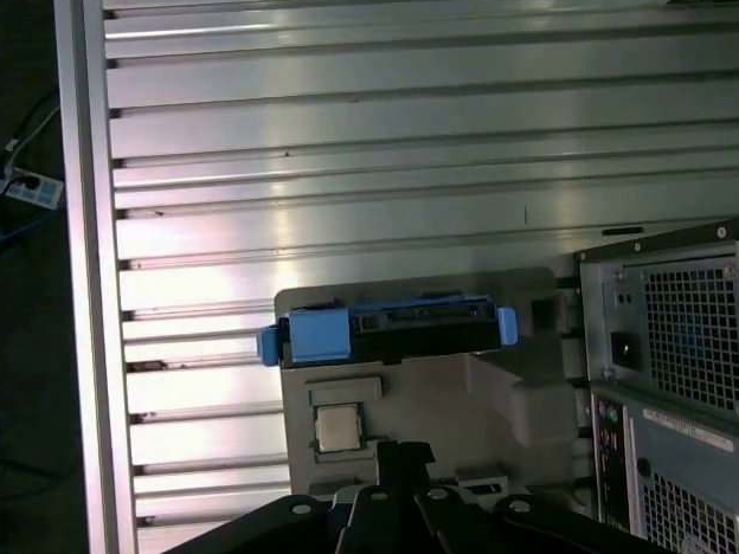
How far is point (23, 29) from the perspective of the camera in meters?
1.233

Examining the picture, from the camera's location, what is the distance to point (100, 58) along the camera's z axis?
0.368 metres

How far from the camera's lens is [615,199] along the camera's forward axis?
37.7 centimetres

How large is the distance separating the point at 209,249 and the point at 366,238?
0.406ft

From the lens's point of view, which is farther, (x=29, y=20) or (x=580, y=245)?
(x=29, y=20)

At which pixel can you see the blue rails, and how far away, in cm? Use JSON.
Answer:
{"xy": [392, 330], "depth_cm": 21.2}

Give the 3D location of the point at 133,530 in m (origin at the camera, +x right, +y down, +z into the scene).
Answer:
(-0.183, 0.196, 0.357)

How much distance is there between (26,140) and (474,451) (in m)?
1.373

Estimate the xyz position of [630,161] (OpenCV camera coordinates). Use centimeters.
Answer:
(21.2, -9.4, 37.9)

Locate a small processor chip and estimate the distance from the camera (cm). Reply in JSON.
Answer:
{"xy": [336, 430], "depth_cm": 34.7}

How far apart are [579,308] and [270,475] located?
0.905 feet

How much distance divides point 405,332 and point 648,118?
0.311 metres

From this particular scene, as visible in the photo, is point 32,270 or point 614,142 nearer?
point 614,142

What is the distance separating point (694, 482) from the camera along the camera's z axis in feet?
0.816

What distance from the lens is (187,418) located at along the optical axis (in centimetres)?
36.4

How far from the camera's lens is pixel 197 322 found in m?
0.366

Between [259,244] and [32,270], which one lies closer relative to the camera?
[259,244]

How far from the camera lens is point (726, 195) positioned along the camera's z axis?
38.0 cm

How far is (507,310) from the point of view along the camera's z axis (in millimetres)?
204
